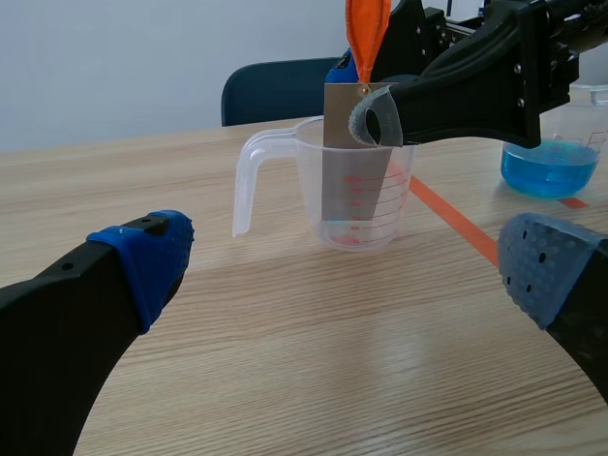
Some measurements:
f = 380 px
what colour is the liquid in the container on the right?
the liquid is bright blue.
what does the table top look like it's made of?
light wood or wood laminate
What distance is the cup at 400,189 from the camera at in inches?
~10.3 inches
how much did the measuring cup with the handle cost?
i can't tell its price from the photo.
